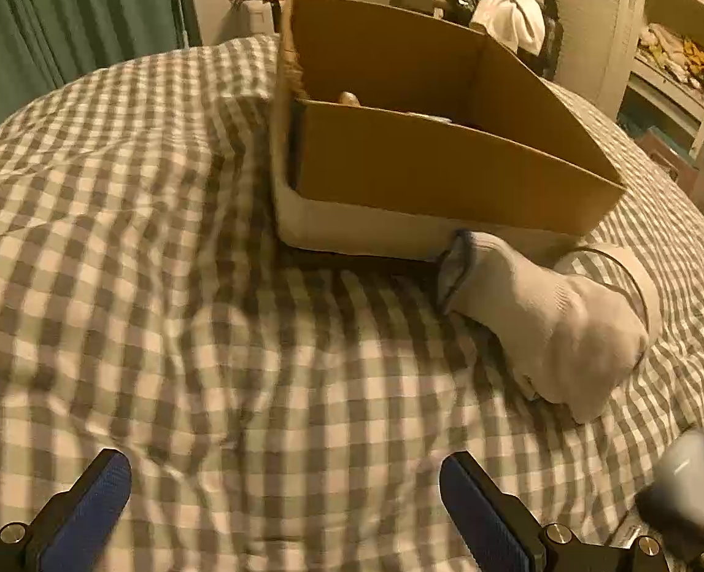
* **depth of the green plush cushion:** not in frame
* **the surface at column 420, row 144 range from camera:** 14.8 centimetres
* **the white sock observed depth:** 16.6 centimetres
* **estimated 3D distance, the surface at column 564, row 155 to the surface at column 226, row 37:** 218.5 centimetres
